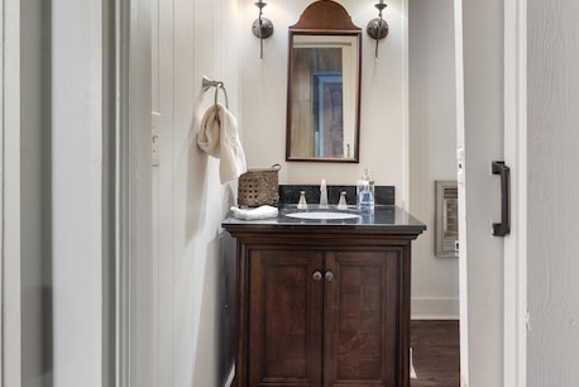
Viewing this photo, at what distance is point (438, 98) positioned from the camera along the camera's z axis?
9.32 feet

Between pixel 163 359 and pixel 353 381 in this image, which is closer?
pixel 163 359

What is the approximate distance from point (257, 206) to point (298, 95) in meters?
0.76

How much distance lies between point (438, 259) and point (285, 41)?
6.15 ft

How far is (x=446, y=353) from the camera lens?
2485 mm

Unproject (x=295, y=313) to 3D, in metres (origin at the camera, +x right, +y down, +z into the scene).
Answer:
(0.03, 0.50, 1.74)

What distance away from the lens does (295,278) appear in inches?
68.2

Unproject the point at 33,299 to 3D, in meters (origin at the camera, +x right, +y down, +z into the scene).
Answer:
(-0.39, 0.16, 0.66)

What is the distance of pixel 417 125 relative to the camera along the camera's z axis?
113 inches

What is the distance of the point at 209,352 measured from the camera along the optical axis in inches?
66.3

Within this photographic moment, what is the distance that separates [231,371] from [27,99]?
1775 millimetres

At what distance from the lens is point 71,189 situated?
0.66 meters

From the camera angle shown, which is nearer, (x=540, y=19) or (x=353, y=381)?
(x=540, y=19)

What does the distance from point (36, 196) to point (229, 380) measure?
1.62 meters

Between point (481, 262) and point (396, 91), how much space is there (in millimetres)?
1887

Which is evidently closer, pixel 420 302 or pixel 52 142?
pixel 52 142

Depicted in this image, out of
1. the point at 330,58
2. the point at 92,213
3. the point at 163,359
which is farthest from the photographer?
the point at 330,58

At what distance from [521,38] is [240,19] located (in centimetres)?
206

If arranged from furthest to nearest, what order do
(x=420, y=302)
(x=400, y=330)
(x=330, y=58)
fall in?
(x=420, y=302) > (x=330, y=58) > (x=400, y=330)

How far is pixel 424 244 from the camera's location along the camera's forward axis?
2920mm

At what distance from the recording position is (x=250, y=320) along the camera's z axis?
1752 mm

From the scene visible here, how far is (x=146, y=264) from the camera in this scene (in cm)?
77

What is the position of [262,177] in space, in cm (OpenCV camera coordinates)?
(-14, -9, 212)
